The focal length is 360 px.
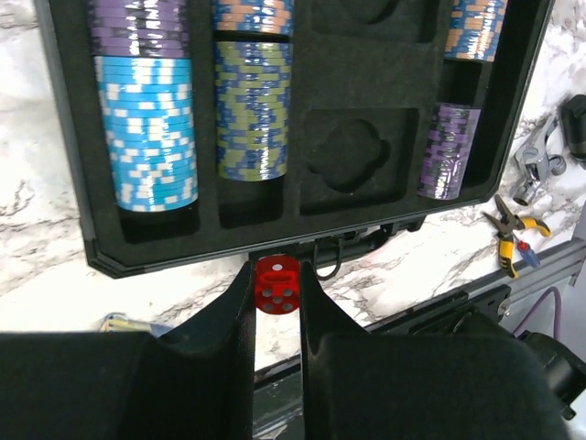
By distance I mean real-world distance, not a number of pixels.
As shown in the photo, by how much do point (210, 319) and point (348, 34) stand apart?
0.619 feet

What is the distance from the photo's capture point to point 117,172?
0.543 feet

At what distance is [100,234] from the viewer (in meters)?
0.18

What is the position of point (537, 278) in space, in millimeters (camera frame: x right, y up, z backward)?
(387, -86, -571)

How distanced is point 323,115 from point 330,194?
56mm

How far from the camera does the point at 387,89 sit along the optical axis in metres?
0.23

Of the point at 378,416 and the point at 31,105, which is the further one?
the point at 31,105

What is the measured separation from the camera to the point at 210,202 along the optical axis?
19.9 cm

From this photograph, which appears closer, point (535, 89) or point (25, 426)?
point (25, 426)

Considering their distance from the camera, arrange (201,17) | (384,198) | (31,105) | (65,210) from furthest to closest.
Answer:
(384,198) → (65,210) → (31,105) → (201,17)

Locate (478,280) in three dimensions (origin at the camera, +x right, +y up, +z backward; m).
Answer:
(0.254, -0.079, -0.497)

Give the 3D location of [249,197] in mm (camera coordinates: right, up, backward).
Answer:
(-29, 17, -227)

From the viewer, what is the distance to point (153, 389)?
1.64 inches

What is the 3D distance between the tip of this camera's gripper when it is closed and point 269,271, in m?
0.02

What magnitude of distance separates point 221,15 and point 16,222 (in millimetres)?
163

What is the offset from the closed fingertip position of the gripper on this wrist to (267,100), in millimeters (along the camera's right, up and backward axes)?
(-7, 79, -24)

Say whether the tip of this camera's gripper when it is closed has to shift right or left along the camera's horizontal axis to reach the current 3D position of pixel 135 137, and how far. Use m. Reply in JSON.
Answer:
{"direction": "left", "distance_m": 0.063}

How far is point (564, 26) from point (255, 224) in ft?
1.28

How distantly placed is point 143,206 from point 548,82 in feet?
1.44

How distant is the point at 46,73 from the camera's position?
0.603ft

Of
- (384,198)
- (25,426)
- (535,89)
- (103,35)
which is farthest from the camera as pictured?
(535,89)

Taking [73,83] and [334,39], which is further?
[334,39]

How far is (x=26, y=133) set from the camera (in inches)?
7.46

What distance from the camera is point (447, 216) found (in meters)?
0.40

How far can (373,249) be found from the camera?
1.058 ft

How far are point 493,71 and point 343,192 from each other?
0.570 ft

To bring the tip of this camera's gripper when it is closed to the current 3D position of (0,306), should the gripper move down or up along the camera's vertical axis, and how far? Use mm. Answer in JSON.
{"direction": "down", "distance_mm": 31}
